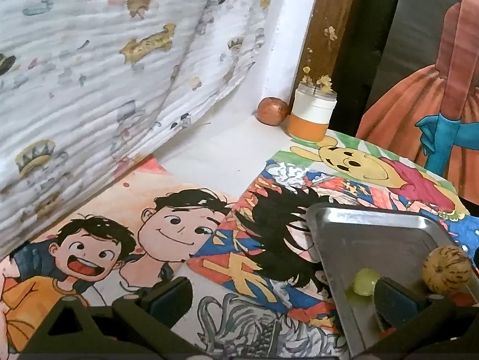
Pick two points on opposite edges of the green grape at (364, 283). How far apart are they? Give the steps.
Actual size ≈ 2.5 cm
Endpoints: (360, 295), (370, 268)
Size in pixels = √((370 - 360)² + (295 - 268)²) = 29 px
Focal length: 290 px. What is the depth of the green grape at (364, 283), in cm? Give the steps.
Distance = focal length · actual size / size in pixels = 290 · 2.5 / 29 = 25.0 cm
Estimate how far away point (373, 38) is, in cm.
66.8
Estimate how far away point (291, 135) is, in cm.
55.2
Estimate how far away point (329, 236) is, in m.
0.305
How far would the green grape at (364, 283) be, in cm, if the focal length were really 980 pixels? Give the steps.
Distance = focal length · actual size / size in pixels = 980 · 2.5 / 29 = 84.5 cm
